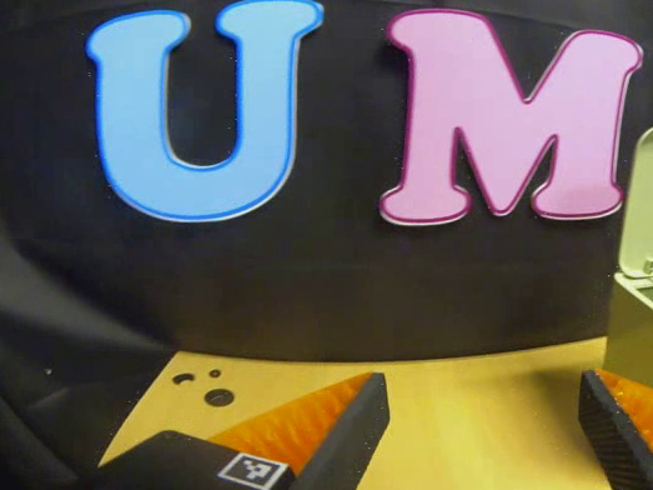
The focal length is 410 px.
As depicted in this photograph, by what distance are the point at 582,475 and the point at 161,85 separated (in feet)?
2.54

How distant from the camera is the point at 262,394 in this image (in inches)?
23.50

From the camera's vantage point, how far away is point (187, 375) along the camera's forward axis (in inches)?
25.50

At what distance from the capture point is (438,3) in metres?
0.39

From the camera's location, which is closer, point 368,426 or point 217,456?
point 217,456

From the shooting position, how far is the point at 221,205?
1.630 feet

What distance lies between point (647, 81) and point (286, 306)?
63.7cm

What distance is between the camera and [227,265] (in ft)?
1.80

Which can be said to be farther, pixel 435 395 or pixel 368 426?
pixel 435 395

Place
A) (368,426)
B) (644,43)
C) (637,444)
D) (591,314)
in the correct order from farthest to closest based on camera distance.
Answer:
(591,314)
(644,43)
(368,426)
(637,444)

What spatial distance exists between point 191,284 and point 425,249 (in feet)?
1.13

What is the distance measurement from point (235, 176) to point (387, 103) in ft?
0.69

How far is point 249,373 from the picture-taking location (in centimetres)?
65.4

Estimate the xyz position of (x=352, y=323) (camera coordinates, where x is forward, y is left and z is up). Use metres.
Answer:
(0.575, -0.033, -0.128)

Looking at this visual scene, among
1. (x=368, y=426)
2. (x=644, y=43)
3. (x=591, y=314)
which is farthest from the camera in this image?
(x=591, y=314)

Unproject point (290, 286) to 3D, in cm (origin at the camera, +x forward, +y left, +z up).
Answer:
(55.3, 5.3, -6.5)

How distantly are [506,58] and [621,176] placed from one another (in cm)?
25.5

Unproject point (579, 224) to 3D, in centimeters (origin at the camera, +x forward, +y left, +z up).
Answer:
(47.0, -34.6, 2.7)

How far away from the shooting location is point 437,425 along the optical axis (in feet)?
1.63

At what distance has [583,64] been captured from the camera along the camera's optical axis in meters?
0.38

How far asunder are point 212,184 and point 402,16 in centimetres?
32.3

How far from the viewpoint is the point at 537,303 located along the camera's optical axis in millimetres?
527

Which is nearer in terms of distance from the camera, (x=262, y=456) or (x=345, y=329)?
(x=262, y=456)
